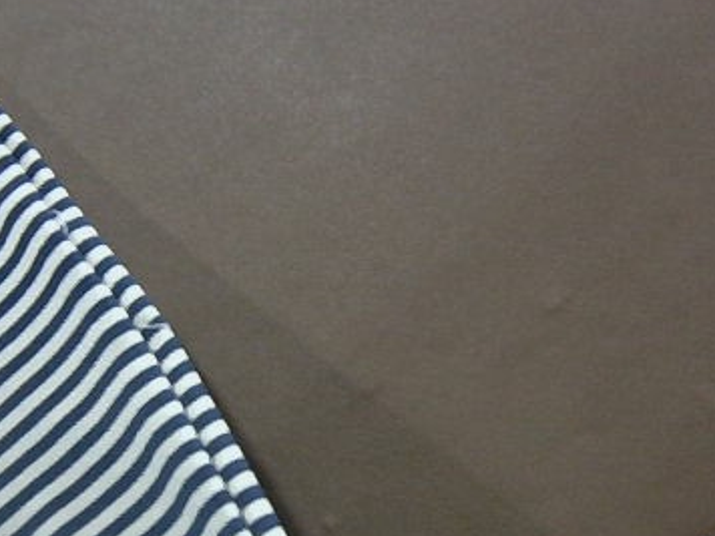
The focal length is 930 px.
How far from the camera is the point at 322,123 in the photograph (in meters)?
0.215

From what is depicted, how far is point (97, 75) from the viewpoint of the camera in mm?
227

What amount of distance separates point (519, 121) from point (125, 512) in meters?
0.120

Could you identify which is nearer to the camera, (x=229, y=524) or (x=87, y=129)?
(x=229, y=524)

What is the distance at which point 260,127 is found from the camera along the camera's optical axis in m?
0.217

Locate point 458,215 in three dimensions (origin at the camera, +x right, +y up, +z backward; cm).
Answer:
(2.2, 1.1, -20.4)

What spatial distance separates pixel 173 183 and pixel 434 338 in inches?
2.79

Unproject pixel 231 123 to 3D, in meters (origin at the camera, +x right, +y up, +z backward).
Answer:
(-0.029, 0.033, -0.218)

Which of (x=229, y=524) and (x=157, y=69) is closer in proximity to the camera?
(x=229, y=524)

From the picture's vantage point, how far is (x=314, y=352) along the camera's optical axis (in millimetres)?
203

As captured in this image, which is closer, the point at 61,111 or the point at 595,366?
the point at 595,366

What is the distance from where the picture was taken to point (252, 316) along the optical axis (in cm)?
20.7

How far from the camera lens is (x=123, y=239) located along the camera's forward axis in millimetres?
217

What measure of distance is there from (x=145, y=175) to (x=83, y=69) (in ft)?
0.105

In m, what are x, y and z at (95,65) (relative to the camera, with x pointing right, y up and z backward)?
(-0.062, 0.048, -0.228)

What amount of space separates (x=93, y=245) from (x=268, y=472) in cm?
6.5

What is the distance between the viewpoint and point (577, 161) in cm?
20.3

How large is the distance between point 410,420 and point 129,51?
0.111 meters

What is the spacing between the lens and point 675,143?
200 mm

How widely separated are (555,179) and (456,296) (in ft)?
0.108

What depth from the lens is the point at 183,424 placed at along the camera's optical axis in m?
0.196
